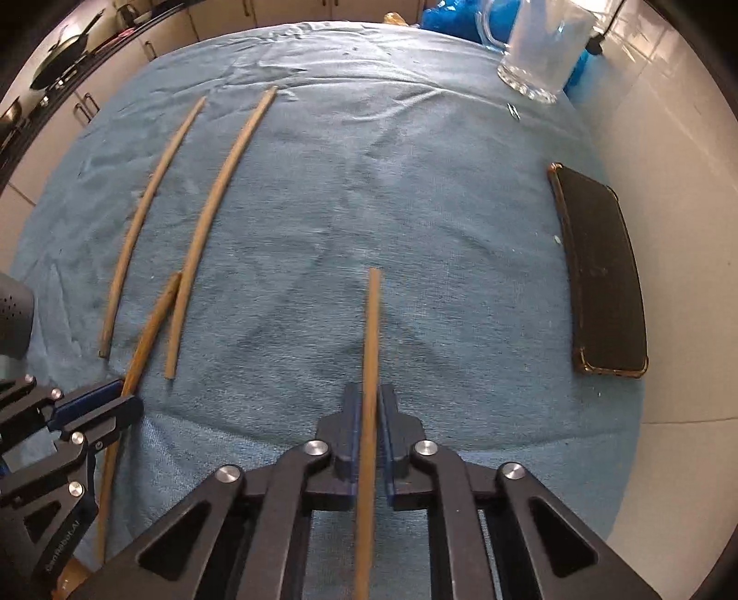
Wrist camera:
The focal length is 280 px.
Question: please estimate depth for the phone at pixel 600,273
Answer: 14.1 centimetres

Question: What's the spatial distance between the phone at pixel 600,273 and point 462,190?
Answer: 11.2 centimetres

Question: What depth does the camera see point 162,238 at?
Answer: 14.7 centimetres

Question: whether point 229,517 is farther from the viewer than point 180,246
Yes or no?
Answer: no

Question: Please report the distance between the lens and point 462,190.
Answer: 15.9 centimetres

